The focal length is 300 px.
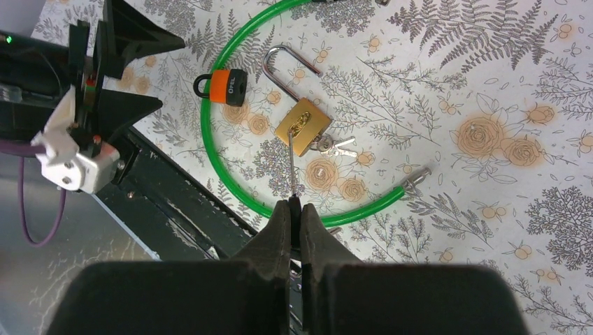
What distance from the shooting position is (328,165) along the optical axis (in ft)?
1.180

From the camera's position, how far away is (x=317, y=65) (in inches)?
14.47

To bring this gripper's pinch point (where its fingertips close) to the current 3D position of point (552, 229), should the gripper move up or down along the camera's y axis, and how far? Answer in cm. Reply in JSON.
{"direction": "down", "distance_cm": 3.7}

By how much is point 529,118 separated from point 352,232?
21.2 cm

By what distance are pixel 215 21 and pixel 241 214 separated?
0.270 meters

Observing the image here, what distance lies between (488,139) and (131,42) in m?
0.352

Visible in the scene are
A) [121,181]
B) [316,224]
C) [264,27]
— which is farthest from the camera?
[121,181]

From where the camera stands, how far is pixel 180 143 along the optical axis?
435 mm

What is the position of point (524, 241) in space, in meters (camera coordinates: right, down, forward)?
(0.219, 0.068, 0.291)

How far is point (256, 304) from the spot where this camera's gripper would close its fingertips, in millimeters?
107

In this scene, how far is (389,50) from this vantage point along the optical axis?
1.114 feet

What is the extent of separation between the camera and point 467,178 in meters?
0.309

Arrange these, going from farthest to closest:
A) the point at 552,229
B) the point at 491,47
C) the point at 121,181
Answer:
the point at 121,181 → the point at 491,47 → the point at 552,229

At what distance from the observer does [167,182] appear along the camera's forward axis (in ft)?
1.441

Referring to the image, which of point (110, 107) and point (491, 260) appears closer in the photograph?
point (491, 260)

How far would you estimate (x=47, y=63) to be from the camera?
0.248 m

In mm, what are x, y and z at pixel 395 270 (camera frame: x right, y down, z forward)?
(11, 11, 34)

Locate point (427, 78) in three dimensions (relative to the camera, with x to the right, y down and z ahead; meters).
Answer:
(0.139, -0.100, 0.325)

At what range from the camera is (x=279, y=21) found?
38.7 cm

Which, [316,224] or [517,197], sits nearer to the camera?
[316,224]

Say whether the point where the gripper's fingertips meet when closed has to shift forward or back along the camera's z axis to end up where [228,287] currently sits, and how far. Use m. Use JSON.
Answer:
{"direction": "back", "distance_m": 0.117}

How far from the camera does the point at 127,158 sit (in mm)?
456

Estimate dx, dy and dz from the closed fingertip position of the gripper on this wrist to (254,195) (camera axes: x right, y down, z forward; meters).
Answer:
(-0.057, 0.013, 0.242)

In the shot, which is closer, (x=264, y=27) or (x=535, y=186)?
(x=535, y=186)

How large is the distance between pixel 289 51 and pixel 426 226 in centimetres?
26.3

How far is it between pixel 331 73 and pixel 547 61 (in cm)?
21.4

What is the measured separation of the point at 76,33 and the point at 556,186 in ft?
1.528
